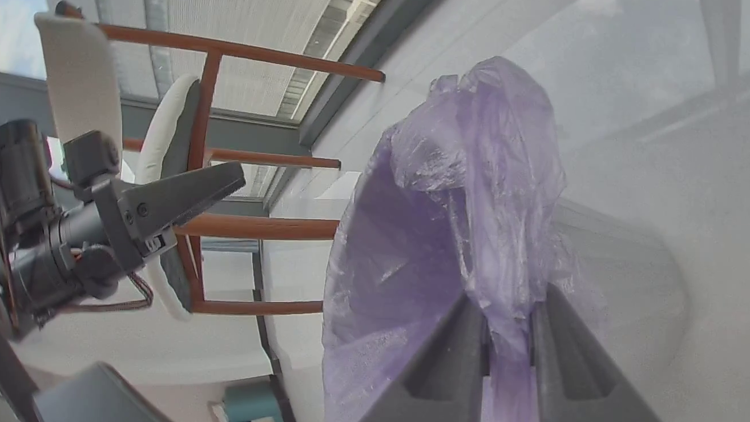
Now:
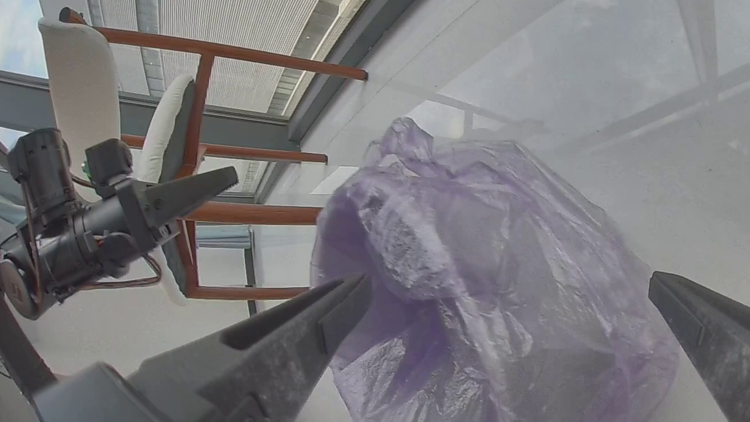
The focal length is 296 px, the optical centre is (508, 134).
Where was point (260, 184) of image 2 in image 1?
[269, 189]
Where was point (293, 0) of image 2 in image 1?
[303, 1]
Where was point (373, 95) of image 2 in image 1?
[390, 97]
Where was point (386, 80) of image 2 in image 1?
[405, 81]
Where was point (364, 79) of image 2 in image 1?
[381, 80]
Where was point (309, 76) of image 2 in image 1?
[322, 77]
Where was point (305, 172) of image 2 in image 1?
[316, 178]
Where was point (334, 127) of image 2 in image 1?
[348, 130]
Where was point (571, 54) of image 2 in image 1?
[611, 53]
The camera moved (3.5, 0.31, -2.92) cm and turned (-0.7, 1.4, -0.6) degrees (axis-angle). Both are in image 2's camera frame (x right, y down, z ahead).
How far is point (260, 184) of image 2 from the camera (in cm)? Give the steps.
Match in image 1: (269, 189)
Lens distortion: too large to triangulate
Depth by eye ≈ 161.4 cm
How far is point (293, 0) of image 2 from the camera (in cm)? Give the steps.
Match in image 1: (303, 1)
Lens distortion: too large to triangulate
Depth by eye ≈ 58.7 cm
